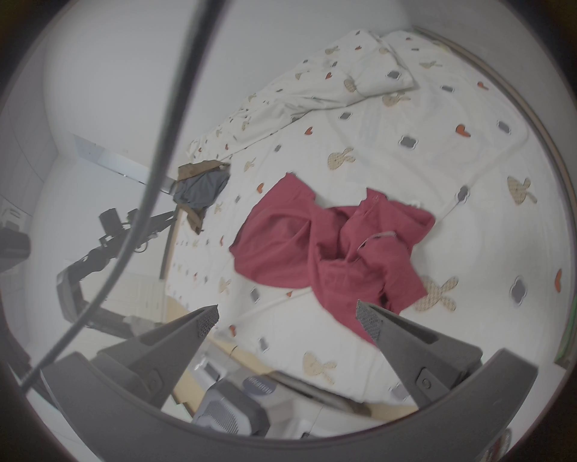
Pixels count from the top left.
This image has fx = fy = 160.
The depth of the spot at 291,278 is 35.5 centimetres.
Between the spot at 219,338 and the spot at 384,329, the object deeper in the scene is the spot at 219,338.
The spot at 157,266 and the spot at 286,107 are 347.8 centimetres apart.
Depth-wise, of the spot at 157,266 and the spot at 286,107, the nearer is the spot at 286,107.
